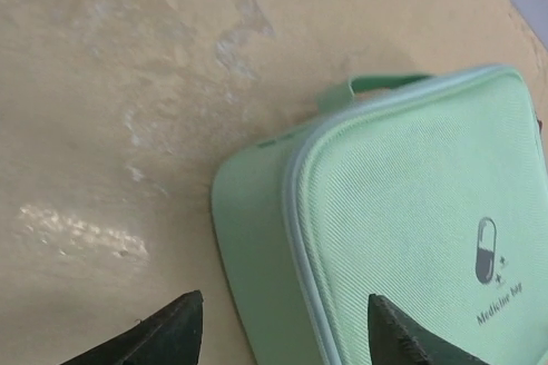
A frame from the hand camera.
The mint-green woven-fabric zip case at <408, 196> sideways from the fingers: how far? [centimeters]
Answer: right by 6.0
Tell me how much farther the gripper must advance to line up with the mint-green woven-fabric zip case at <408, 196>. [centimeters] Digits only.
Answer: 8.0
